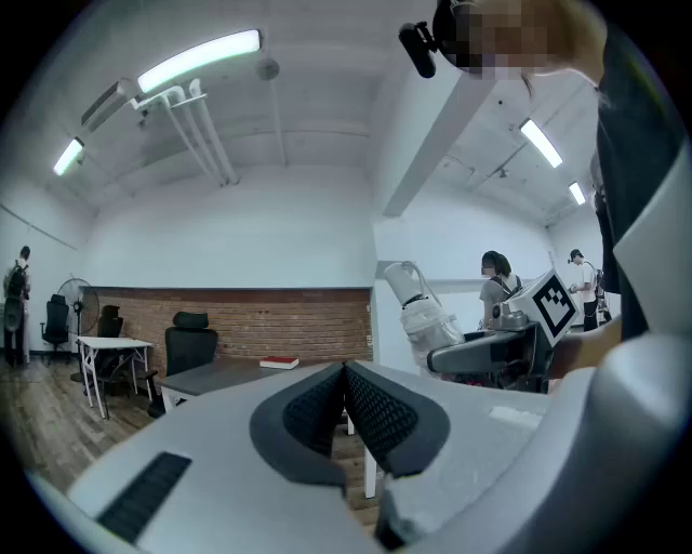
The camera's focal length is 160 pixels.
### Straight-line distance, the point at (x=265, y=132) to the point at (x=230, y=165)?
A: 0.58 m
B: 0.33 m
A

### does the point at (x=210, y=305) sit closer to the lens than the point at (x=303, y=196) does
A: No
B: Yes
B

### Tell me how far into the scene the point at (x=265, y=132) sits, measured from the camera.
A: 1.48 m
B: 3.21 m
A

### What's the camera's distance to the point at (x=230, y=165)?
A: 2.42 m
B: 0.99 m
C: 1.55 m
C

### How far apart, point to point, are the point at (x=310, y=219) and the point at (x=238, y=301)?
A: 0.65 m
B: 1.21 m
B

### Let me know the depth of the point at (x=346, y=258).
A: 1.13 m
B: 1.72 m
B

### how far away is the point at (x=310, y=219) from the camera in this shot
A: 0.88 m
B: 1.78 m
B

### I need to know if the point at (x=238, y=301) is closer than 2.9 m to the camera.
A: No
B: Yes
B

